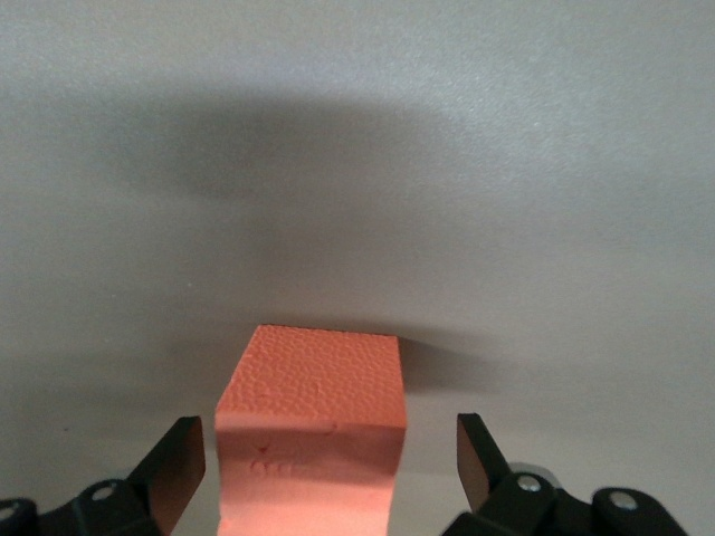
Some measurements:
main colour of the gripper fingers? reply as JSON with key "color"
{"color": "black"}
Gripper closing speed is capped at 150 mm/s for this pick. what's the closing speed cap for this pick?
150 mm/s
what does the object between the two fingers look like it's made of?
Foam, by the look of it
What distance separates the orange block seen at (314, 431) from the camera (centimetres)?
12.8
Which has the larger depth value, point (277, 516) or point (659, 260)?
point (659, 260)
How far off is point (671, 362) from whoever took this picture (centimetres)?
18.4
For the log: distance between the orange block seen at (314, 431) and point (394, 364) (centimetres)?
4.4
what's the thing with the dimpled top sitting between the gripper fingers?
It's an orange block.
